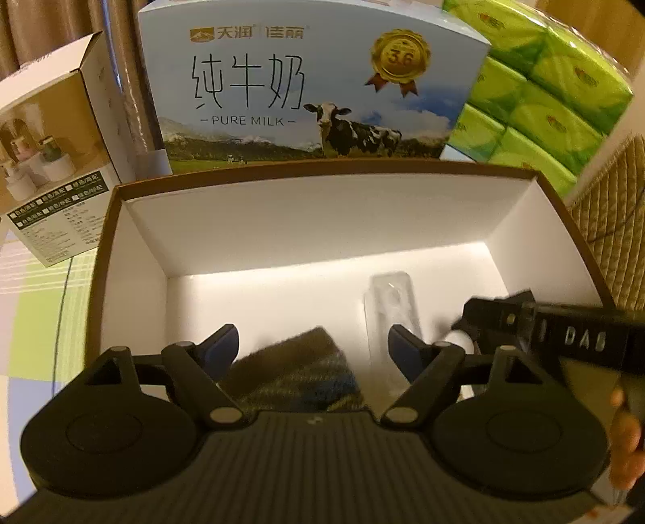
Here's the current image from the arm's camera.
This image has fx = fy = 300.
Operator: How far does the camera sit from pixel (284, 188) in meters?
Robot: Around 0.187 metres.
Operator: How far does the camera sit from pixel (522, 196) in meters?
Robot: Around 0.240 metres.
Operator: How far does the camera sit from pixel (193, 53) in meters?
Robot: Around 0.176 metres.
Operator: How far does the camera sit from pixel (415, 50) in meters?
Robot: Around 0.179 metres.
